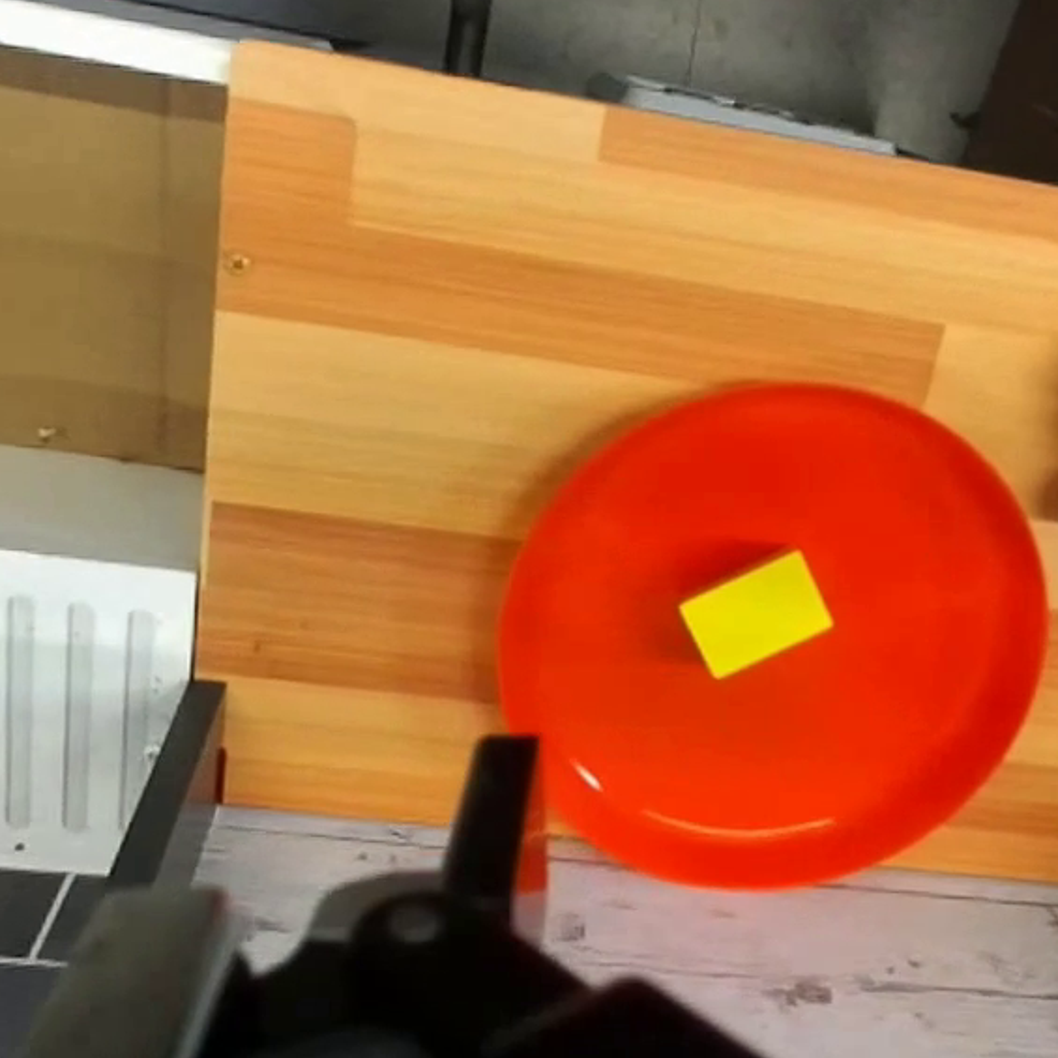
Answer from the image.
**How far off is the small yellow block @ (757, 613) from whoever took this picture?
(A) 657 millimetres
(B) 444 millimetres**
B

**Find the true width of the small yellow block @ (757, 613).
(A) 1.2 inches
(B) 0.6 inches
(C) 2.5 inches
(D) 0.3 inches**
A

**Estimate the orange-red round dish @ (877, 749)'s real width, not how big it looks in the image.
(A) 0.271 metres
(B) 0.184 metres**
B

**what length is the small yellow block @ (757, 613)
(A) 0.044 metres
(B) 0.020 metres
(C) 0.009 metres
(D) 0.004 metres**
A

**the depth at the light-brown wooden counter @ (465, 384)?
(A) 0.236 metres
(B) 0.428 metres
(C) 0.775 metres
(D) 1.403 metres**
B

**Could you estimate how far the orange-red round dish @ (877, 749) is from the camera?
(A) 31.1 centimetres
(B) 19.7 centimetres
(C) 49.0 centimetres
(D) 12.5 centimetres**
C

